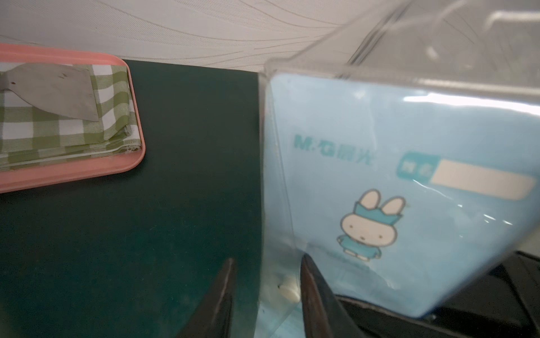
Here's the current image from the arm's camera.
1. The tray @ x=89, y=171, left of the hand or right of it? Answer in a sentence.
Aligning the TCP with the tray requires a shift to the left.
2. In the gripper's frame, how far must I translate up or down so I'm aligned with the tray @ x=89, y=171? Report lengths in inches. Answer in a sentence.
For the arm to point straight at the tray @ x=89, y=171, its up/down shift in the end effector's frame is 1.2 inches down.
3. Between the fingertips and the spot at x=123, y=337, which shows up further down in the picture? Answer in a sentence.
The spot at x=123, y=337 is further down in the picture.
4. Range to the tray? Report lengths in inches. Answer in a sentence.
From the viewpoint of this photo, the tray is 9.6 inches away.
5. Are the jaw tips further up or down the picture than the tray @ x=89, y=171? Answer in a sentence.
The jaw tips are further down in the picture.
